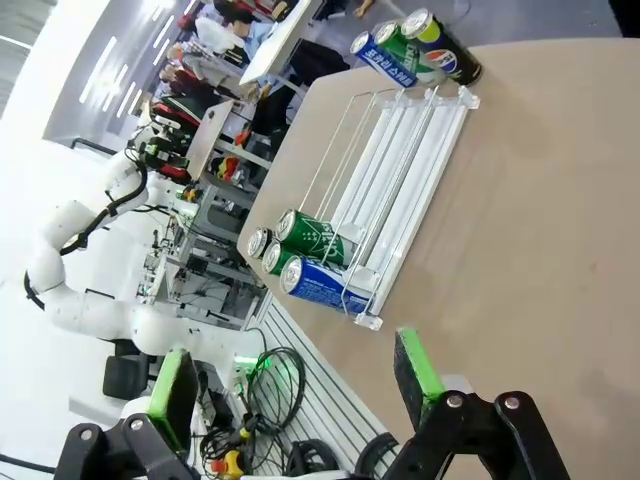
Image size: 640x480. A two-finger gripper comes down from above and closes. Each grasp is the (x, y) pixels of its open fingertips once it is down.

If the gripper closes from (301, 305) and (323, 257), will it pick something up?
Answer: Yes

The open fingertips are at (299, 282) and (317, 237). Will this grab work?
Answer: No

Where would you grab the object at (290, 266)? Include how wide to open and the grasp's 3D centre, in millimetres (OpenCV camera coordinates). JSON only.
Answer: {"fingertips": [[304, 306], [328, 246]], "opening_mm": 86, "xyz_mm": [-6, 36, 480]}

